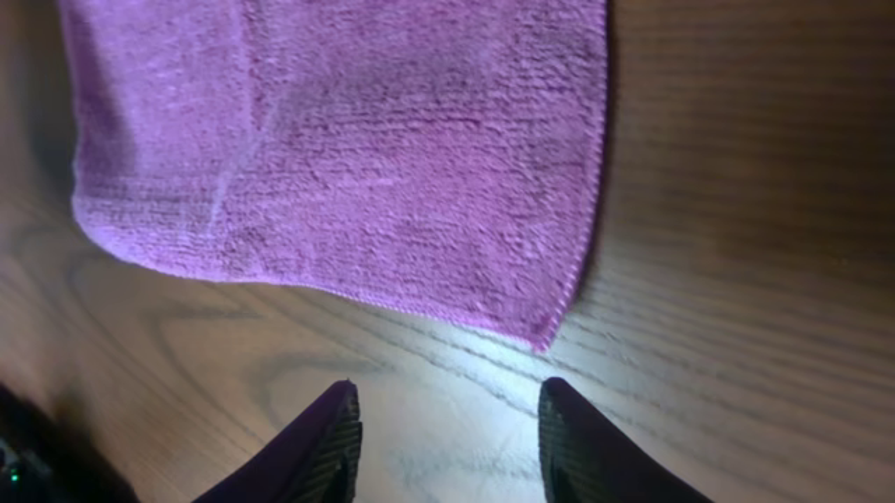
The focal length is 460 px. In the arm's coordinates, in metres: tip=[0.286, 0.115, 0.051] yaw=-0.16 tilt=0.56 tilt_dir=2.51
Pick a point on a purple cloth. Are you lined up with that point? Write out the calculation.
Purple cloth: pixel (340, 146)
Where the gripper would land: (534, 328)
Offset right in the picture ≈ -0.073 m
Offset up in the picture ≈ 0.059 m
Picture right, in the arm's axes = (cos(yaw), sin(yaw)) = (cos(-0.16), sin(-0.16)) = (0.987, -0.159)
Picture up, in the arm's axes = (-sin(yaw), cos(yaw)) = (0.159, 0.987)
Move = offset right × picture right + offset up × picture up = -0.073 × (0.987, -0.159) + 0.059 × (0.159, 0.987) = (-0.063, 0.070) m
Target = tip + move = (0.286, 0.115) + (-0.063, 0.070) = (0.223, 0.185) m
Length of the move = √((-0.063)² + 0.070²) = 0.094 m
Lined up (within 0.02 m)? 0.094 ≥ 0.02, so no
